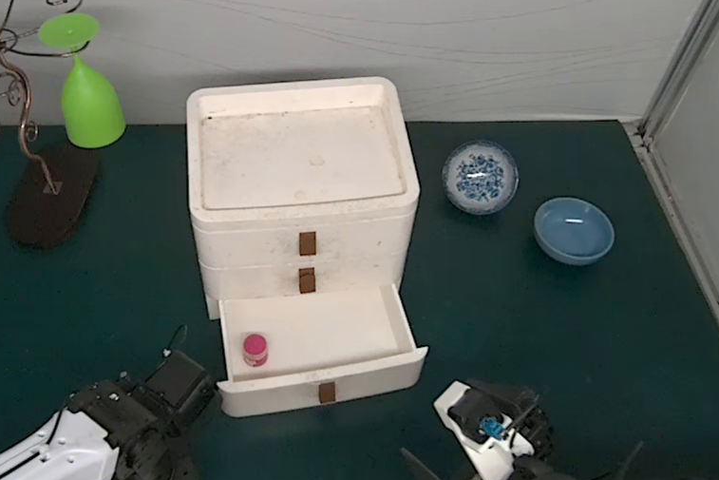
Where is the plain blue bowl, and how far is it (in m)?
(577, 231), 1.076 m
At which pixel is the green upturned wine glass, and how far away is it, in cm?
(91, 115), 94.5 cm
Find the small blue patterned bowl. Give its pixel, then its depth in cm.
(482, 178), 113.8 cm
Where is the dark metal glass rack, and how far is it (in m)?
(41, 211), 1.101 m
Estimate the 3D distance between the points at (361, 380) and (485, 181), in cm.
43.6
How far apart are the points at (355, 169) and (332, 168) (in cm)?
2.8
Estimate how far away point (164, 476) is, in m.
0.702
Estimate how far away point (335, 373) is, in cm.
86.1
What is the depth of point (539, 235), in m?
1.048
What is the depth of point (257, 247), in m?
0.842
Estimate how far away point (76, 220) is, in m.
1.086
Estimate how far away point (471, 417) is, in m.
0.557
